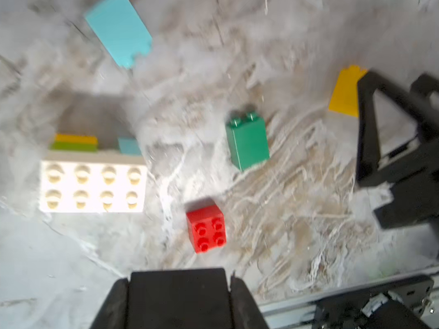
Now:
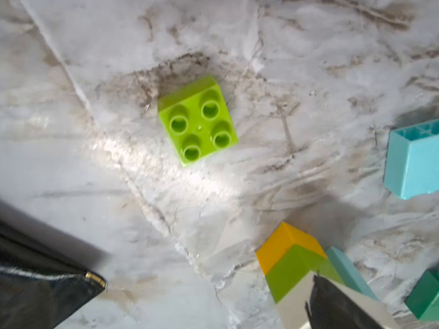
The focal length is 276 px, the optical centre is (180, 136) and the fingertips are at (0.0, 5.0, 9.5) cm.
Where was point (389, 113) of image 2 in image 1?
[73, 5]
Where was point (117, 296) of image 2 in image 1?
out of view
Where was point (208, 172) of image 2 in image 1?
out of view
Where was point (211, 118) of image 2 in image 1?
out of view
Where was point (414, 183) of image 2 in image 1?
[118, 49]
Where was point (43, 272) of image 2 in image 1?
out of view
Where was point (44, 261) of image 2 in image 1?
out of view
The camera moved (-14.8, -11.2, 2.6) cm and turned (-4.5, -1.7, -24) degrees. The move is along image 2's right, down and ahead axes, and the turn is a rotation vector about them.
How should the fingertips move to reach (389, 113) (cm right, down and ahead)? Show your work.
In image 1: (73, 5)
Lens distortion: small
Corrected for the turn = (73, 5) rotated by (4.5, 1.7, 24) degrees = (147, -53)
Parallax in x = 147 - 389 = -242 px
Pixels from centre = 147 - 180 = -33 px
Depth = (focal length · move right - pixels from centre · move ahead) / parallax = (276 · (-14.8) - (-33) · 2.6) / (-242) = (-4084.8 - (-85.8)) / (-242) = -3999 / (-242) = 16.5 cm
Right of the camera = (x - centre x) · depth / focal length = (389 - 180) · 16.5 / 276 = 12.5 cm
Down from the camera = (y - centre y) · depth / focal length = (113 - 136) · 16.5 / 276 = -1.4 cm
From the fingertips = (right, down, depth) - fingertips = (12.5, -1.4, 16.5) - (0.0, 5.0, 9.5) = (12.5, -6.4, 7.0) cm
Between the fingers? no
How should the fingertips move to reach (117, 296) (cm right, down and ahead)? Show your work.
In image 1: out of view, so can't triangulate
Depth by eye ≈ 20.8 cm
Right of the camera ≈ -4.7 cm
Down from the camera ≈ 11.2 cm
From the fingertips = (right, down, depth) - fingertips = (-4.7, 11.2, 20.8) - (0.0, 5.0, 9.5) = (-4.7, 6.2, 11.3) cm
Between the fingers? no
